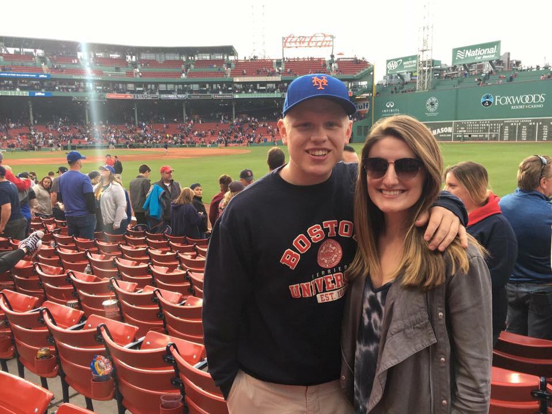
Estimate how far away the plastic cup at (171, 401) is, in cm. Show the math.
Edges: (159, 405), (183, 405)
Physical span ≈ 13.9 cm
Span in pixels = 183 − 159 = 24 px
Focal length ≈ 390 px
Distance = focal length × physical span ÷ span in pixels = 390 × 13.9 ÷ 24 = 225.9 cm
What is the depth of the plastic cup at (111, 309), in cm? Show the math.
Edges: (112, 299), (112, 319)
Physical span ≈ 20.7 cm
Span in pixels = 319 − 299 = 20 px
Distance = focal length × physical span ÷ span in pixels = 390 × 20.7 ÷ 20 = 403.6 cm
